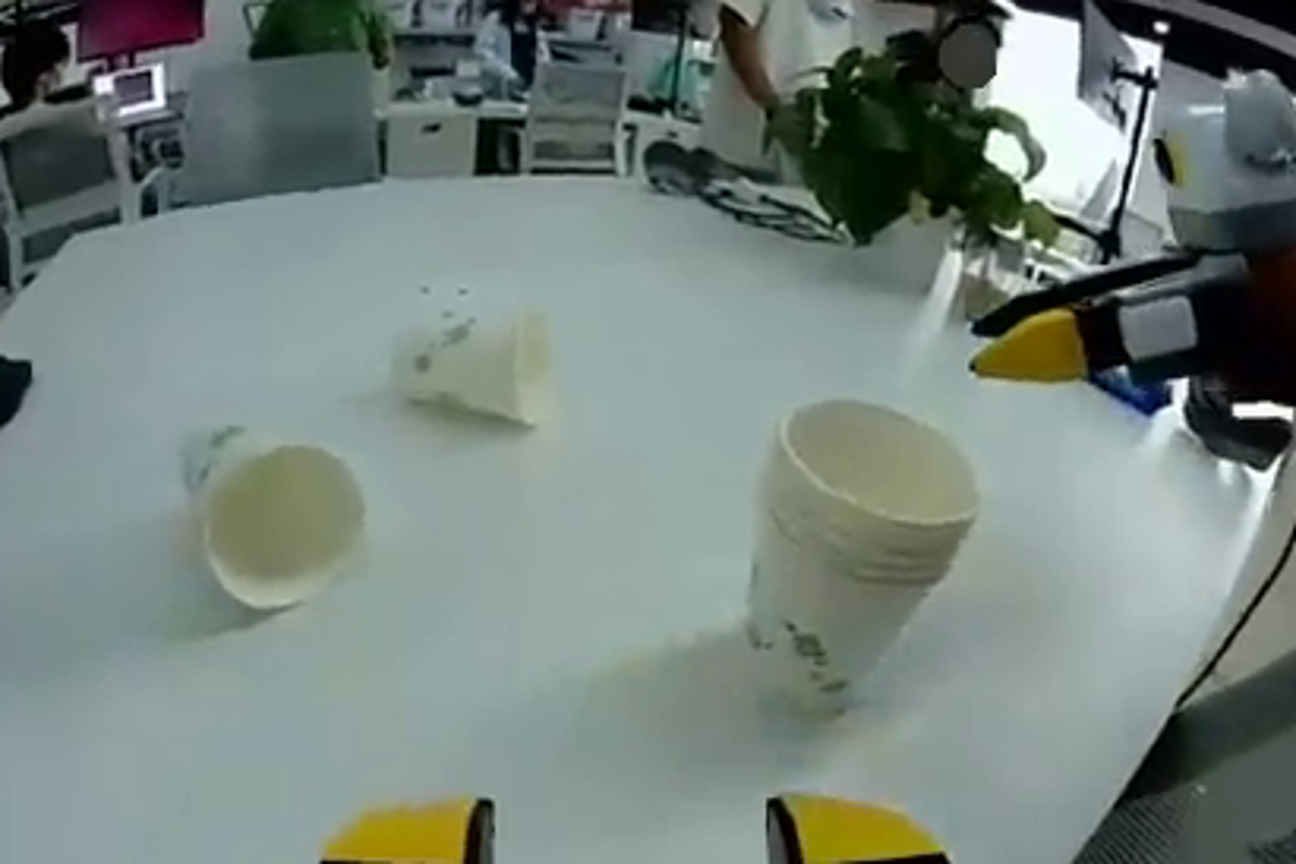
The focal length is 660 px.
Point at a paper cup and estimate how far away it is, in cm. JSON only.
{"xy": [468, 364], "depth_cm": 36.9}
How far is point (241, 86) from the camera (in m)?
1.135
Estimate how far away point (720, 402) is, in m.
0.457
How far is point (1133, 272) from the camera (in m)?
0.246
